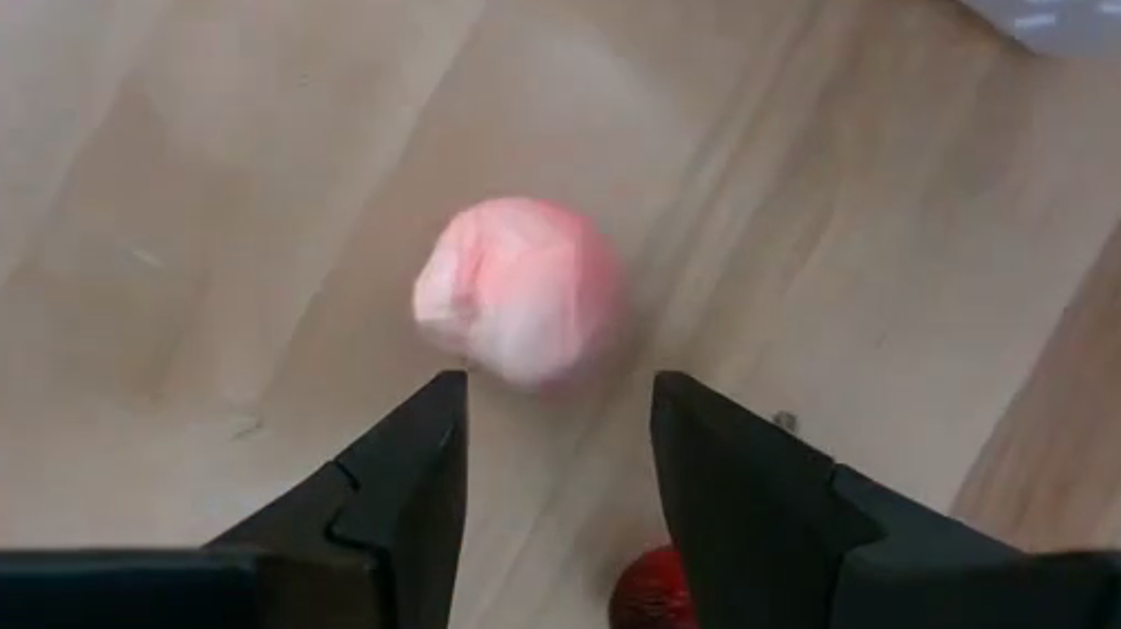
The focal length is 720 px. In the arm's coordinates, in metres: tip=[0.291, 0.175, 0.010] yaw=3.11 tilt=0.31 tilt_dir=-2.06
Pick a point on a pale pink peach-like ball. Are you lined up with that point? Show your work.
Pale pink peach-like ball: pixel (519, 294)
Where the gripper would land: (550, 383)
Offset right in the picture ~ -0.006 m
Offset up in the picture ~ 0.016 m
Picture right, in the arm's axes = (cos(yaw), sin(yaw)) = (cos(3.11), sin(3.11)) = (-1.000, 0.032)
Picture up, in the arm's axes = (-sin(yaw), cos(yaw)) = (-0.032, -1.000)
Move = offset right * picture right + offset up * picture up = -0.006 * (-1.000, 0.032) + 0.016 * (-0.032, -1.000) = (0.005, -0.016) m
Goal = tip + move = (0.291, 0.175) + (0.005, -0.016) = (0.296, 0.159) m
Length of the move = sqrt(0.005**2 + (-0.016)**2) = 0.017 m
Lined up (within 0.02 m)? 0.017 < 0.02, so yes
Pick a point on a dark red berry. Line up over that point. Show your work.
Dark red berry: pixel (665, 612)
Where the gripper would land: (550, 383)
Offset right in the picture ~ 0.019 m
Offset up in the picture ~ -0.039 m
Picture right, in the arm's axes = (cos(yaw), sin(yaw)) = (cos(3.11), sin(3.11)) = (-1.000, 0.032)
Picture up, in the arm's axes = (-sin(yaw), cos(yaw)) = (-0.032, -1.000)
Move = offset right * picture right + offset up * picture up = 0.019 * (-1.000, 0.032) + (-0.039) * (-0.032, -1.000) = (-0.018, 0.040) m
Goal = tip + move = (0.291, 0.175) + (-0.018, 0.040) = (0.273, 0.215) m
Length of the move = sqrt((-0.018)**2 + 0.040**2) = 0.044 m
Lined up before moving (within 0.02 m)? 0.044 >= 0.02, so no
